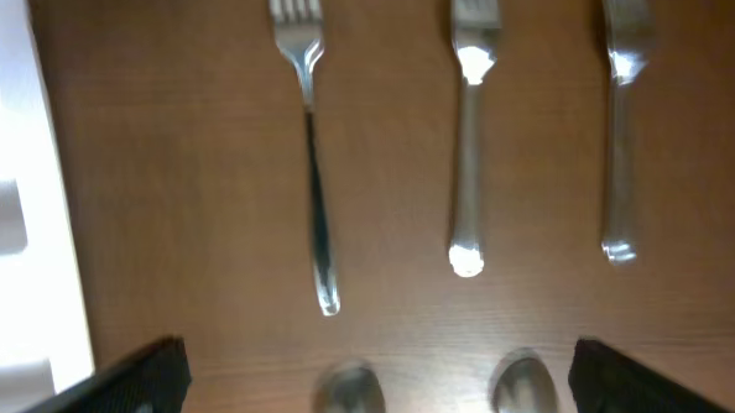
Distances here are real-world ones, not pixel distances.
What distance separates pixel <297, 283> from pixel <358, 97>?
approximately 0.12 meters
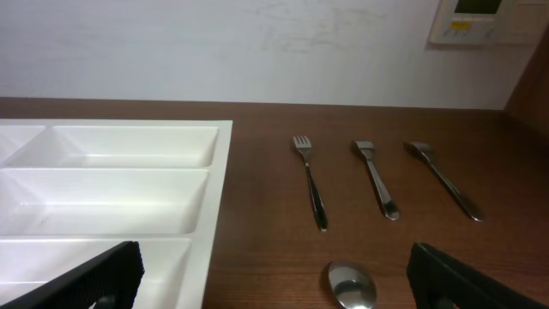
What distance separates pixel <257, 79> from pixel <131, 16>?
approximately 0.26 meters
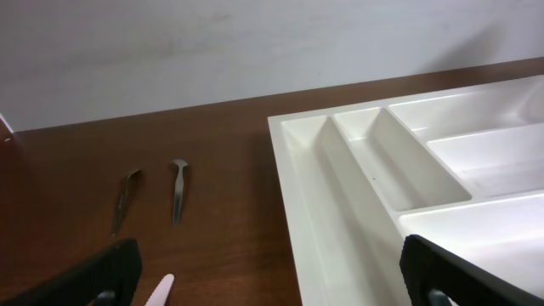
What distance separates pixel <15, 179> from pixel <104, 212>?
approximately 0.22 meters
